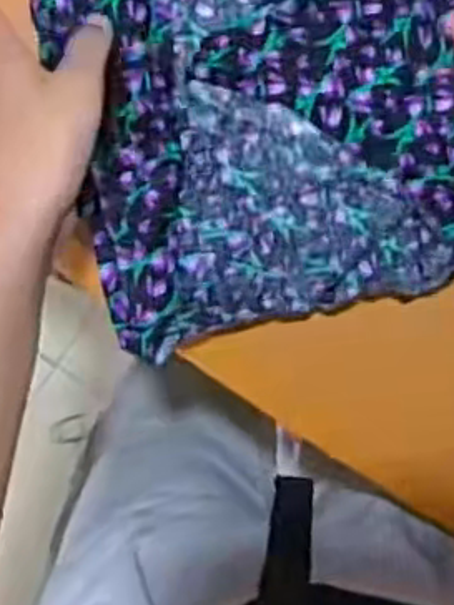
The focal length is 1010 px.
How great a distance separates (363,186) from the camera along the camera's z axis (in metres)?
0.482

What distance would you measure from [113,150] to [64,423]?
2.942 ft

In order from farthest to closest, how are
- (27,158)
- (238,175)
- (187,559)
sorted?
(187,559), (238,175), (27,158)

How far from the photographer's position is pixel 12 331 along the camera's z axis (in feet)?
1.406

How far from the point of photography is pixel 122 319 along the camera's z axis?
53.1 cm

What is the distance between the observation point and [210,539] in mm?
591

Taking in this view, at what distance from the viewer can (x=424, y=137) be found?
49.6cm

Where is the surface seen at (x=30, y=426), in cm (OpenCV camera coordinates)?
(-24.8, 15.5, 134.3)

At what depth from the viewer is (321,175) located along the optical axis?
47.8 cm

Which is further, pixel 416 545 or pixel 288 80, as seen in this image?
pixel 416 545

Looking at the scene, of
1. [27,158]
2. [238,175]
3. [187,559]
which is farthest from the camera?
[187,559]

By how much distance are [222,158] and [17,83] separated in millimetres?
99

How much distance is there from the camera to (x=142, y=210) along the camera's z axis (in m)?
0.498

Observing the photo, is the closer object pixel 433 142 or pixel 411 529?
pixel 433 142

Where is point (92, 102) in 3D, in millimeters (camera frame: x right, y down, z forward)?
(-58, -87, 439)

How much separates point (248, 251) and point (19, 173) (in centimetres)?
11.9

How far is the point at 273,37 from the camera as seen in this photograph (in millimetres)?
496

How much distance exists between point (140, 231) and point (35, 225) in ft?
0.263

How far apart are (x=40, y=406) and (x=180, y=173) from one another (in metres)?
0.901

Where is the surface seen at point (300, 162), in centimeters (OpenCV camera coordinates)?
(3.5, -6.7, 47.6)

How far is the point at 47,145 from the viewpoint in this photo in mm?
435

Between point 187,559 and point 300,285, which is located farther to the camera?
point 187,559
